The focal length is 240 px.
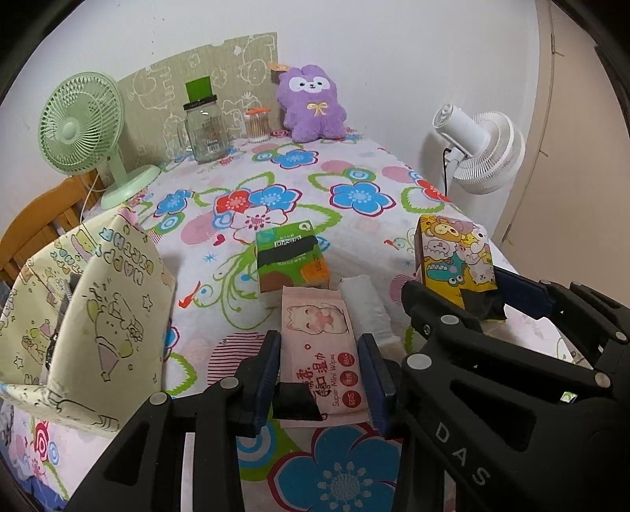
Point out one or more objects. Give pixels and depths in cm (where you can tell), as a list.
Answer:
- purple plush toy (311, 106): 41.0 cm
- green fan (79, 126)
- glass jar (205, 130)
- white fan (480, 149): 49.1 cm
- flowery cloth (354, 189): 30.2 cm
- pale yellow paper bag (87, 315)

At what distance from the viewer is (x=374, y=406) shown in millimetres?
75

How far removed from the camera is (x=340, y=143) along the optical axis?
43.5 centimetres

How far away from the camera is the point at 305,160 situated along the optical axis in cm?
38.0

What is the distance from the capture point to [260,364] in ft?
0.29

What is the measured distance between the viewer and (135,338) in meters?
0.12

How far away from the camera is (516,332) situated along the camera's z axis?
0.15 meters

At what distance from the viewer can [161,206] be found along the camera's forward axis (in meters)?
0.32

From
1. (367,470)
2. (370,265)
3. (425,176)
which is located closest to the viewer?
(367,470)

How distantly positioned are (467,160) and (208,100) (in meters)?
0.68

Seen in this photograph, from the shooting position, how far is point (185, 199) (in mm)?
323

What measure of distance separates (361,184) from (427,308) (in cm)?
25.2

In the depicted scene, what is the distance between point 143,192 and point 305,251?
42.7 cm

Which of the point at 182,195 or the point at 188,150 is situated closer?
the point at 182,195

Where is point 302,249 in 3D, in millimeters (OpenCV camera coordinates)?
(-12, -21, 196)

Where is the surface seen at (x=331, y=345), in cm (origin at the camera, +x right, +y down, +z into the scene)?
(0.7, 3.5, 11.9)

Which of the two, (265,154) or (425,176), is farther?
(425,176)
